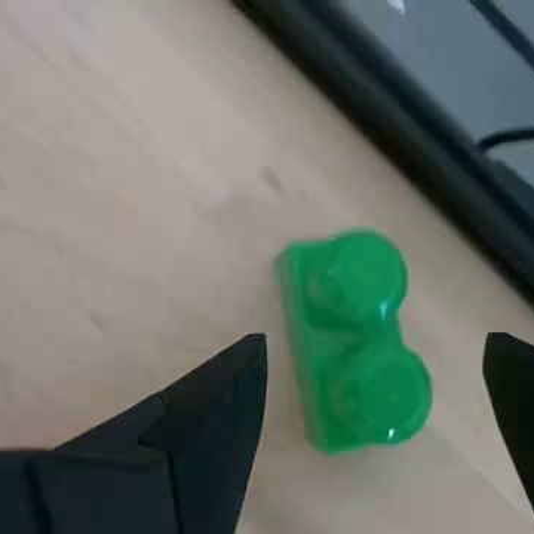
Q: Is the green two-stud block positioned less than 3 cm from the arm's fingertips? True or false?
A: True
